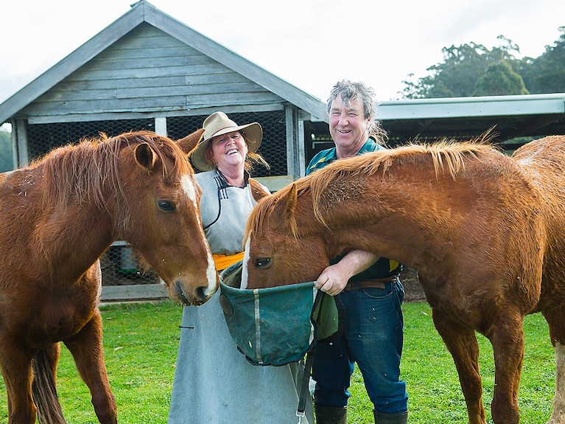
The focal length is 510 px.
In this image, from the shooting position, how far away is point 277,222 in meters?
2.29

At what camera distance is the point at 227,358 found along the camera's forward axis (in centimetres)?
258

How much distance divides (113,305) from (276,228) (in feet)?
22.8

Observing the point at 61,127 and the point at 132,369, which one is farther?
the point at 61,127

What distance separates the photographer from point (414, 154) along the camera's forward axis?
2.45m

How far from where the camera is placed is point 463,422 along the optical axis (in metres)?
3.47

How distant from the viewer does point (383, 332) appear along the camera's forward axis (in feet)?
8.24

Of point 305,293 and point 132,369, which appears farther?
point 132,369

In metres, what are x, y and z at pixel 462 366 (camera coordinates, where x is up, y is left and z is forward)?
(-0.84, -0.98, 2.74)

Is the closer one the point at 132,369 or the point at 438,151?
the point at 438,151

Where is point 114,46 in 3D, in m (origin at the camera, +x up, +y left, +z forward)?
(2.65, 2.69, 8.20)

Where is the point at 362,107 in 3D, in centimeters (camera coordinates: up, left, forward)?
(55, -42, 266)

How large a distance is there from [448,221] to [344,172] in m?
0.53

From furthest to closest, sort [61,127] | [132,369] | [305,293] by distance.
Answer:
1. [61,127]
2. [132,369]
3. [305,293]

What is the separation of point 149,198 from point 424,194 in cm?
127

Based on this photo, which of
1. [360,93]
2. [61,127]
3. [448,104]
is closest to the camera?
[360,93]

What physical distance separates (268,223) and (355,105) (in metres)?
0.83

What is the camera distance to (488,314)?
2.37 m

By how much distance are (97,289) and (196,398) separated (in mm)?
825

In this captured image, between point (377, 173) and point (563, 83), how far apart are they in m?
29.3

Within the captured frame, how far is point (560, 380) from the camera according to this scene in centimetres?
342

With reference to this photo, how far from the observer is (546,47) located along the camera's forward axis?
109 ft

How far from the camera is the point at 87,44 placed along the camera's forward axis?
26.0 feet
